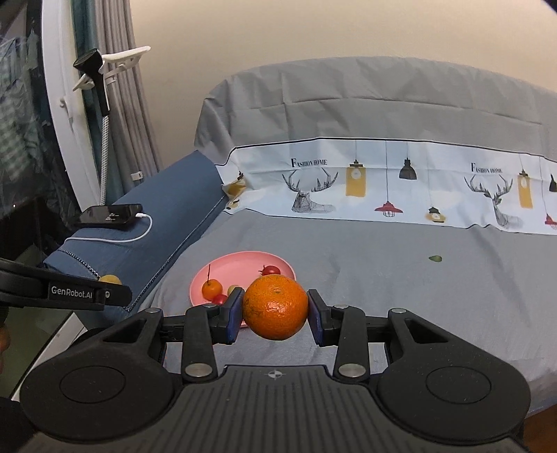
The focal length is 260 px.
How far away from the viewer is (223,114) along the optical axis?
803mm

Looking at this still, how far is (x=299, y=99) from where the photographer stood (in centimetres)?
73.5

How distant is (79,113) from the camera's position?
81.6 cm

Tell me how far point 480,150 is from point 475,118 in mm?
105

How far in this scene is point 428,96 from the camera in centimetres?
63.2

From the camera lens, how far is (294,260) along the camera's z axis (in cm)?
56.0

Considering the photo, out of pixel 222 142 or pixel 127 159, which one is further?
pixel 127 159

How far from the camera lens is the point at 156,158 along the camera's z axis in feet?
3.75

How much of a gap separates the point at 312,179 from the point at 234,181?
244 mm

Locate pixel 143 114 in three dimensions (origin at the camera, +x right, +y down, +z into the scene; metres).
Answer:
(-0.621, -0.560, 1.019)

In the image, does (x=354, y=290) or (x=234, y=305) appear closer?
(x=234, y=305)

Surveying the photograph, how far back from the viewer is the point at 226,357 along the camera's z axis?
366 millimetres

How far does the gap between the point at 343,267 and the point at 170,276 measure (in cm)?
35.6

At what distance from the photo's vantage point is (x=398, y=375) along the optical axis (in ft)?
0.17

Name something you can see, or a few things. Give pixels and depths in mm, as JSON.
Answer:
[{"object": "plate", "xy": [240, 265], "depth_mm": 544}]

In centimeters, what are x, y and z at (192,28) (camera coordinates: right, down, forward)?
(-35.3, -86.7, 80.4)

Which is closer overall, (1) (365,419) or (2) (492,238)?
(1) (365,419)

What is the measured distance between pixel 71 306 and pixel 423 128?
889mm
